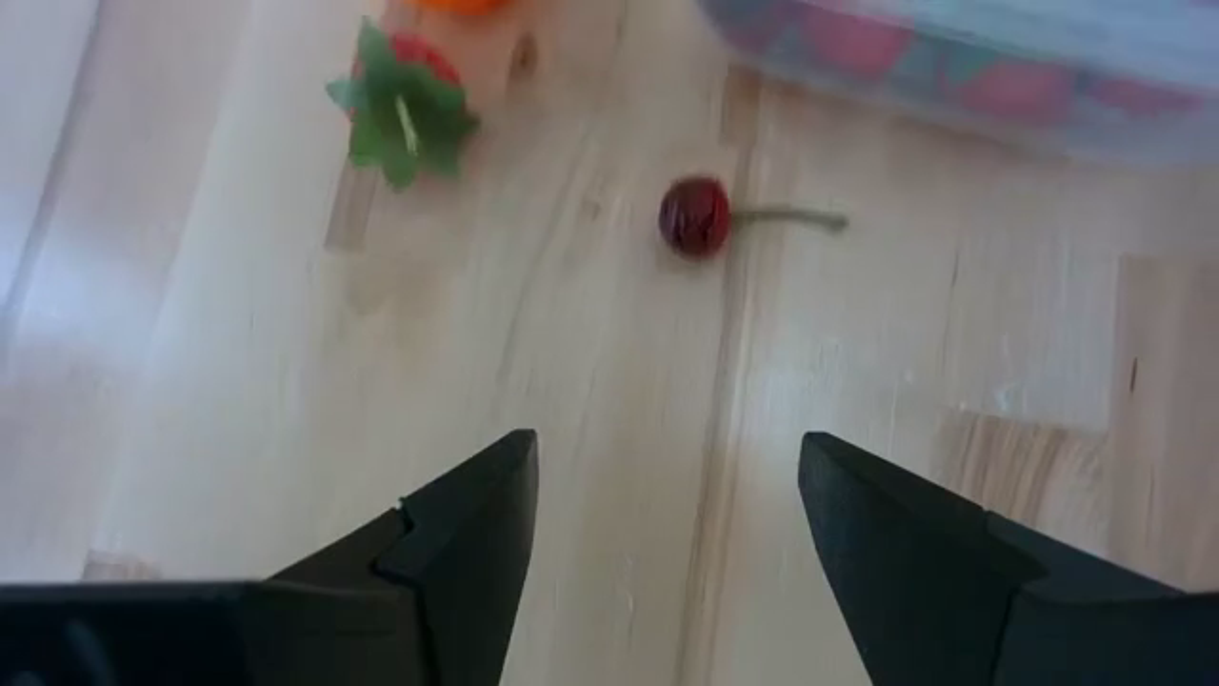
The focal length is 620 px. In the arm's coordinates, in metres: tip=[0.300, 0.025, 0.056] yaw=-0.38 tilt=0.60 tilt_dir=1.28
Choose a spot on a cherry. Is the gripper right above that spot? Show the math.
Cherry: pixel (696, 216)
Going straight down, the gripper lands at: (667, 473)
Offset right in the image: about 0.009 m
Offset up in the image: about 0.064 m
Image right, in the arm's axes = (cos(yaw), sin(yaw)) = (cos(-0.38), sin(-0.38)) = (0.929, -0.371)
Image up, in the arm's axes = (-sin(yaw), cos(yaw)) = (0.371, 0.929)
Move = offset right * image right + offset up * image up = 0.009 * (0.929, -0.371) + 0.064 * (0.371, 0.929) = (0.032, 0.056) m
Goal = tip + move = (0.300, 0.025) + (0.032, 0.056) = (0.332, 0.081) m
Distance to move = sqrt(0.032^2 + 0.056^2) = 0.064 m
Lined up (within 0.02 m)? 0.064 >= 0.02, so no
